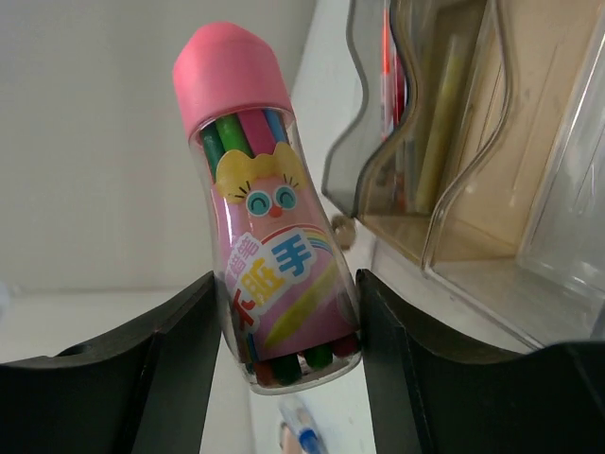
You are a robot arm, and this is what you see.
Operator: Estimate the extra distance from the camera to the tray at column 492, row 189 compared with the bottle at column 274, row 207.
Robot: 10.8 centimetres
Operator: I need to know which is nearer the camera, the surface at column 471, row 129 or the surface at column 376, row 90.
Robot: the surface at column 471, row 129
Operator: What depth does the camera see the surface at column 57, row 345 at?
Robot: 86.1 centimetres
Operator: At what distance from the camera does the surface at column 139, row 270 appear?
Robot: 94.0 centimetres
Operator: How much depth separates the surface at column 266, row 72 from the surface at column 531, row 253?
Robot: 6.6 centimetres
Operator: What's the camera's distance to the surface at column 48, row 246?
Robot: 81.3 centimetres
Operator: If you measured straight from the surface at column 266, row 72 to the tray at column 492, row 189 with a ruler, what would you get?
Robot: 16.3 centimetres
